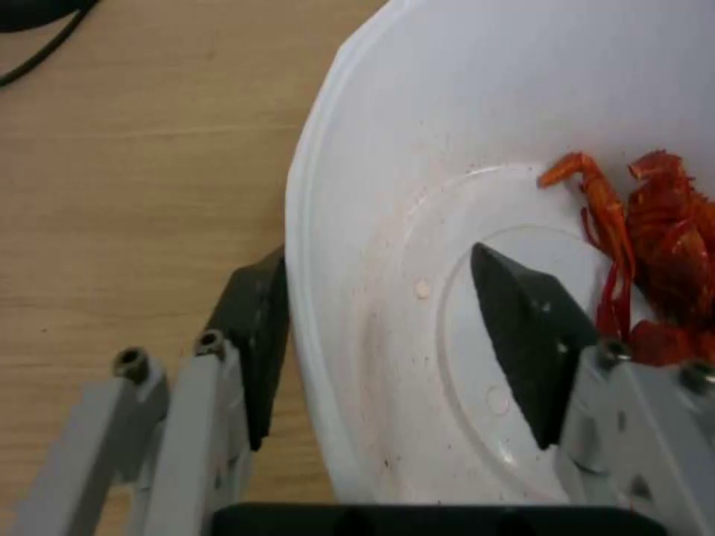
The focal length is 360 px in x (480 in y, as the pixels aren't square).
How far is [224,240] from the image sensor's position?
0.796ft

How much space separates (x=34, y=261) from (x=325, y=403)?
258 millimetres

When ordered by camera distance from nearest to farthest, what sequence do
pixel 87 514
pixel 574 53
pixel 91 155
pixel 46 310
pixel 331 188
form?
1. pixel 87 514
2. pixel 331 188
3. pixel 574 53
4. pixel 46 310
5. pixel 91 155

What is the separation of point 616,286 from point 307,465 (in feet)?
0.589

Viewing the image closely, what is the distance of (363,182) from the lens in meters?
0.184

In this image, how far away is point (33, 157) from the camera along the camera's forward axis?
0.934ft

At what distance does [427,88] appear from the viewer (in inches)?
7.57

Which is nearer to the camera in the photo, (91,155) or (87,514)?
(87,514)

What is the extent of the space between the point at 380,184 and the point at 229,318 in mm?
122

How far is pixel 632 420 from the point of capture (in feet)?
0.228

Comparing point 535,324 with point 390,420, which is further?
point 390,420

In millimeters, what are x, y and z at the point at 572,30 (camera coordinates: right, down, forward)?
(109, -90, 182)

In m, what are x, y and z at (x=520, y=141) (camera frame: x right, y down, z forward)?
(0.100, -0.057, 0.220)

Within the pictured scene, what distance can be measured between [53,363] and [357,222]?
0.192 meters

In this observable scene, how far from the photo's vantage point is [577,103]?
0.653 ft

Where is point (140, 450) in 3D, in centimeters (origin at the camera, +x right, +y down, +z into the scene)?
(-4.6, 2.9, 7.5)

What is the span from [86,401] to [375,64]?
5.75 inches

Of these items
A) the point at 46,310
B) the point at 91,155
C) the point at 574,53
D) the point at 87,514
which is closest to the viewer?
the point at 87,514

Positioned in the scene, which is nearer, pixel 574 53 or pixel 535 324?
pixel 535 324

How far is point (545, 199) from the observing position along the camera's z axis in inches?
8.82

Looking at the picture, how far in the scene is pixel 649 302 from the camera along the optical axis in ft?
0.621

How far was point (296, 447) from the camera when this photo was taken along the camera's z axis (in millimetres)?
188

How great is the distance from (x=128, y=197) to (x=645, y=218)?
0.330m
